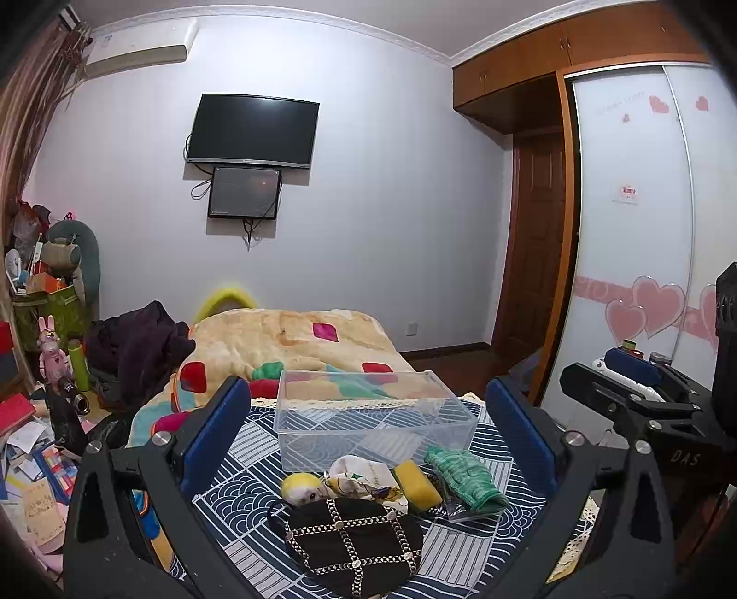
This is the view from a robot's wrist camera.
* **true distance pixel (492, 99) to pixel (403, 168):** 0.88 meters.
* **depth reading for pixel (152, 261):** 1.26 meters.
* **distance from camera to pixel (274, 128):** 1.33 meters.
